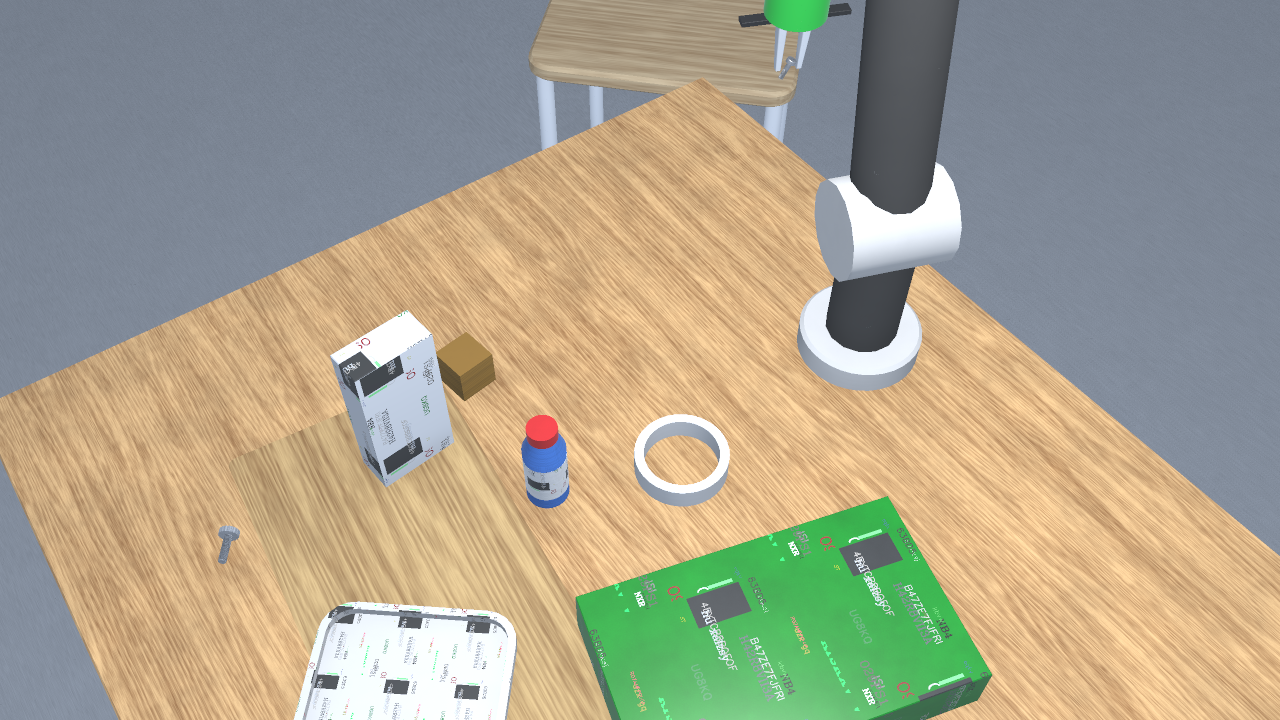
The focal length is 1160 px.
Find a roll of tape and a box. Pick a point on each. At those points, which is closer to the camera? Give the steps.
Roll of tape: pixel (681, 429), depth: about 118.9 cm
Box: pixel (787, 630), depth: about 99.9 cm
Comparison: 99.9 < 118.9
Closer to the camera: box
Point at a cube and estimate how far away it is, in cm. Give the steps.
Pixel: (465, 366)
Edges: (450, 343), (481, 388)
Apparent span = sqrt((481 - 450)^2 + (388 - 343)^2) = 55 px
Actual span: about 5.7 cm
Depth = focal length * actual span / apparent span = 1160 * 5.7 / 55 = 120.2 cm
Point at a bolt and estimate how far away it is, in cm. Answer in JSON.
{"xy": [227, 538], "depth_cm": 110.3}
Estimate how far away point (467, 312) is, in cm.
130.2
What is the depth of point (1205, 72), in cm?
261.9
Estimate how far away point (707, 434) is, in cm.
117.7
